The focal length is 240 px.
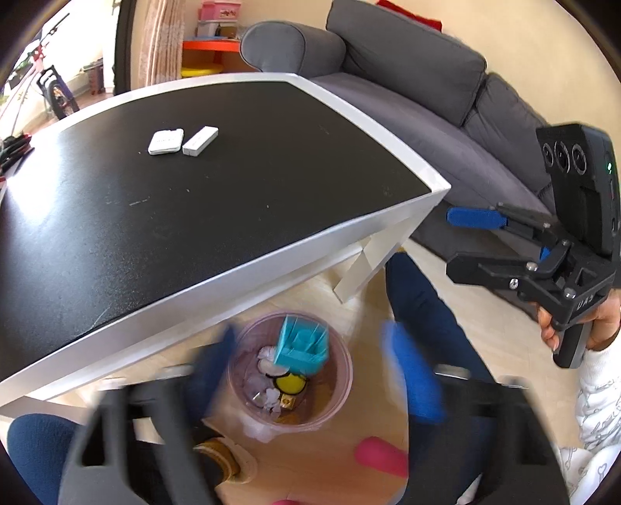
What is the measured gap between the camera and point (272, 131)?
0.284 metres

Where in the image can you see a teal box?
(302, 350)

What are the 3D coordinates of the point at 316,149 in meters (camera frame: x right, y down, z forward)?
(0.003, -0.148, 0.283)

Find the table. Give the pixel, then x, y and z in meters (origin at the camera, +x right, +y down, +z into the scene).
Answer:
(271, 256), at (-0.032, -0.005, 0.182)

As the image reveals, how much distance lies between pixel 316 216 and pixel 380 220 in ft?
0.294

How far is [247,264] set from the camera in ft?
0.557

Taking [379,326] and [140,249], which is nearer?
[140,249]

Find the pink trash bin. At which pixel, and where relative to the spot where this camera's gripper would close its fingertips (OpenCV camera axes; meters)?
[342,392], offset (0.049, 0.184, 0.232)

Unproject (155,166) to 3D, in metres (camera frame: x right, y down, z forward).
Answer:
(-0.168, -0.104, 0.197)

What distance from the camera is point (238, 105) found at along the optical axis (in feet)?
1.035

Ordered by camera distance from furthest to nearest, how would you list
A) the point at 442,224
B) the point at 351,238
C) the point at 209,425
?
the point at 442,224, the point at 209,425, the point at 351,238

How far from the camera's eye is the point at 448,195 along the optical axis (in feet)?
2.134

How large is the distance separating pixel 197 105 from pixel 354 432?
2.537ft

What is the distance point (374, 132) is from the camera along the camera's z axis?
38.5cm

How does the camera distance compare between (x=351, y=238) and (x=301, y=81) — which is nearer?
(x=351, y=238)

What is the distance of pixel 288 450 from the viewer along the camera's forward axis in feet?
1.420

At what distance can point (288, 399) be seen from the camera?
0.485 metres

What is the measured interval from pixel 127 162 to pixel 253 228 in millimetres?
185

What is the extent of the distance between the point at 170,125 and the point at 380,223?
31.4cm

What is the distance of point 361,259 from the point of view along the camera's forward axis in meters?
0.555
